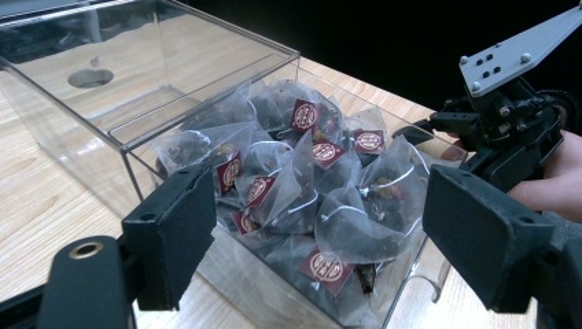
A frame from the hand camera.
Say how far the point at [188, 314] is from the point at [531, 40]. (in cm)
30 cm
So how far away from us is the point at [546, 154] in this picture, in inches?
9 in
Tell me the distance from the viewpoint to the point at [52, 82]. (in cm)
27 cm
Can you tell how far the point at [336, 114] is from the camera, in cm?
21 cm
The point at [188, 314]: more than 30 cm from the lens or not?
Nope
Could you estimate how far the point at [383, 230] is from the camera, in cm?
15 cm
